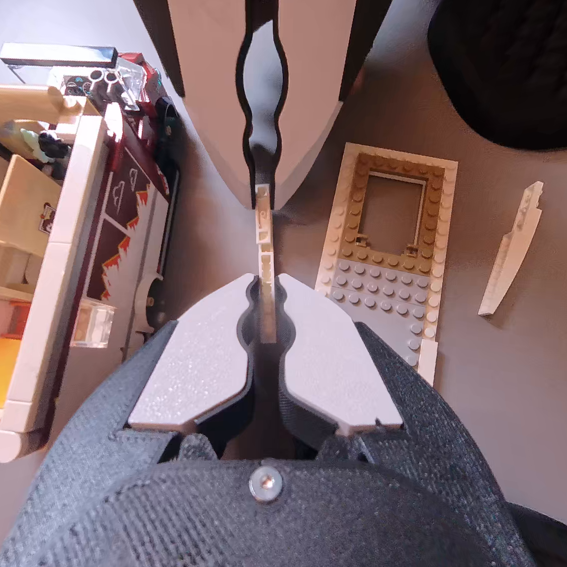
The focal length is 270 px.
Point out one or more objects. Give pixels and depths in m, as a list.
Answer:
- open-topped brick-built camper van (58,238): 0.085 m
- thin white brick strip (264,231): 0.151 m

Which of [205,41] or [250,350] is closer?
[205,41]

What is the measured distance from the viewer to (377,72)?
0.188 m

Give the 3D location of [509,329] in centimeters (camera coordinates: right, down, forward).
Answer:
(11.5, 2.5, 14.7)

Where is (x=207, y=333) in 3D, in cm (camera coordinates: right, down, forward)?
(-2.5, 1.7, 8.8)

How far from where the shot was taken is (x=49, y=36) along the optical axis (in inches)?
7.63

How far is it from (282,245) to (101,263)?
0.296ft

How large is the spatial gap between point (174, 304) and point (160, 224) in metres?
0.044

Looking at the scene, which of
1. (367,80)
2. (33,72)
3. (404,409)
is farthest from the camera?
(367,80)

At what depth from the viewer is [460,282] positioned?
15.3 cm

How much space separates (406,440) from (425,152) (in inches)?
6.65

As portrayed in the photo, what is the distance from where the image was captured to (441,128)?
177 millimetres

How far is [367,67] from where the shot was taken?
0.189 m

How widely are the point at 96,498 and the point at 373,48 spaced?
0.259m

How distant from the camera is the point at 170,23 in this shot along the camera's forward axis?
99 mm

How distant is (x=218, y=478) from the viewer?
0.157ft

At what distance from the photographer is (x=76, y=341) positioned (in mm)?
88

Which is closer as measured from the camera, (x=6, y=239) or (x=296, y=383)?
(x=296, y=383)
